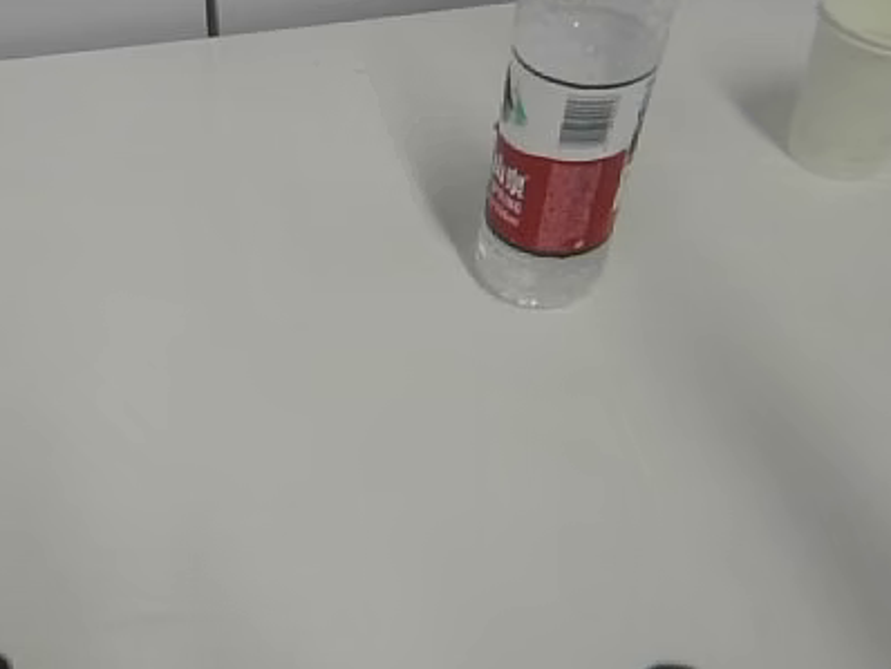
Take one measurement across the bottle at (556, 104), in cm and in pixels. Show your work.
True size ≈ 5.9 cm
Endpoints: (503, 93), (641, 122)
Size in the image = √((641 - 503)² + (122 - 93)²) = 141 px
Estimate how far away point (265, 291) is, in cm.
55.5
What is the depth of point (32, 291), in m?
0.56
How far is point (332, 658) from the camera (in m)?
0.41
